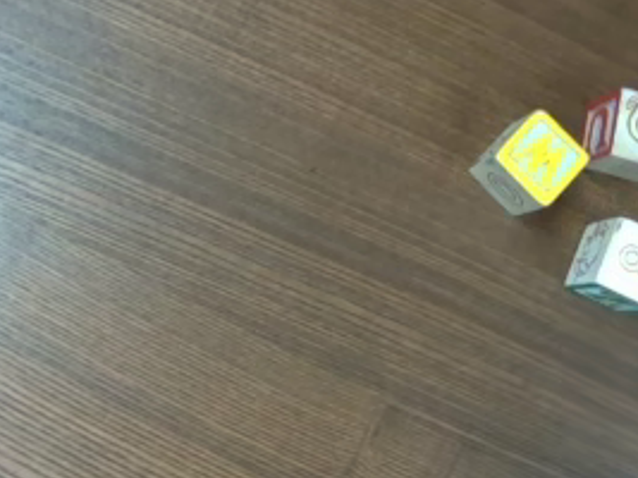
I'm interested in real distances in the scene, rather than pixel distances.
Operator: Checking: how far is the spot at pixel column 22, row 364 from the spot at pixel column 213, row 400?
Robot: ~8.0cm.
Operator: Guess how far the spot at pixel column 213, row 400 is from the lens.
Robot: ~32.0cm.
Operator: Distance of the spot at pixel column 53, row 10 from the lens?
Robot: ~32.8cm.
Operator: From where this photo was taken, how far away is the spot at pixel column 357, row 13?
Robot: ~35.0cm.
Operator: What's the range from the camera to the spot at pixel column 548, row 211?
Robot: ~35.3cm.
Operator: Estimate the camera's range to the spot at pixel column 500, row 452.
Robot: ~33.7cm.
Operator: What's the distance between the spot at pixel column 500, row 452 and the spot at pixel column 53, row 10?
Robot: ~27.1cm.
